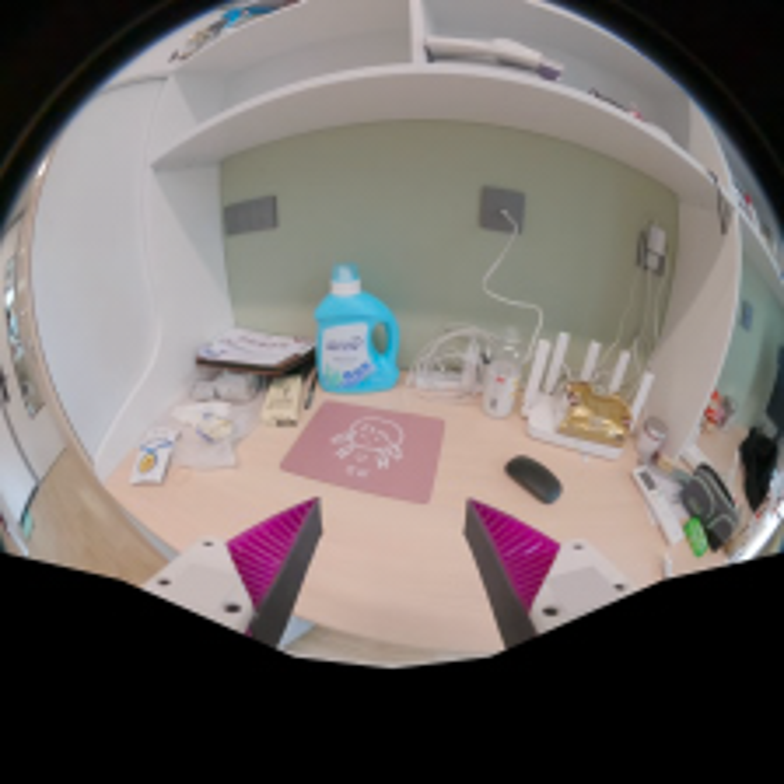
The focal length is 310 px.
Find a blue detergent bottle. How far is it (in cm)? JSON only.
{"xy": [348, 362], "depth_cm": 63.5}
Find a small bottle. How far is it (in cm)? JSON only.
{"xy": [502, 376], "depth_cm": 55.4}
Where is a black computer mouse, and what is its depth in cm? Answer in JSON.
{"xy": [526, 470], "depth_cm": 46.0}
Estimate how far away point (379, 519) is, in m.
0.42
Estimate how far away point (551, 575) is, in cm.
7.8
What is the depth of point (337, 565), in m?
0.35
